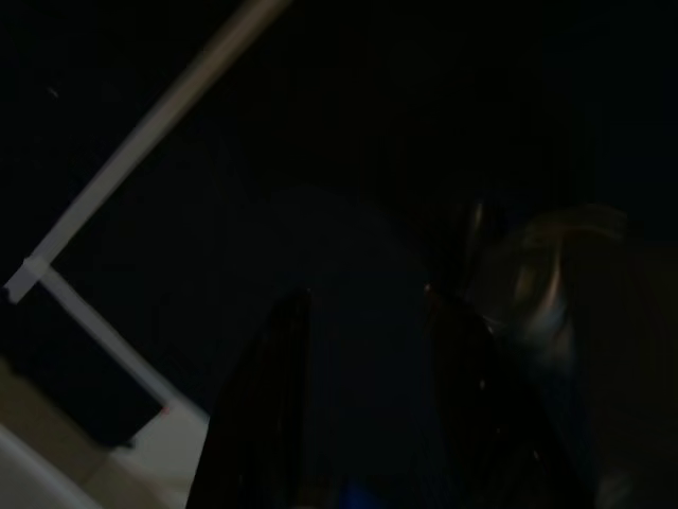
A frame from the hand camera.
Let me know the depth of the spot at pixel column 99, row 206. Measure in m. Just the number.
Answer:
0.622
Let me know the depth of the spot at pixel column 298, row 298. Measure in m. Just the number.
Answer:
0.096
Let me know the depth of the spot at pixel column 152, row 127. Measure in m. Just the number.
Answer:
0.598
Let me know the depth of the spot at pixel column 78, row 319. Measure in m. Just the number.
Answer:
0.656
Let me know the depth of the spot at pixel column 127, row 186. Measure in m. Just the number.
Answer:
0.616
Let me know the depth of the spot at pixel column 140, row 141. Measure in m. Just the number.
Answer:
0.603
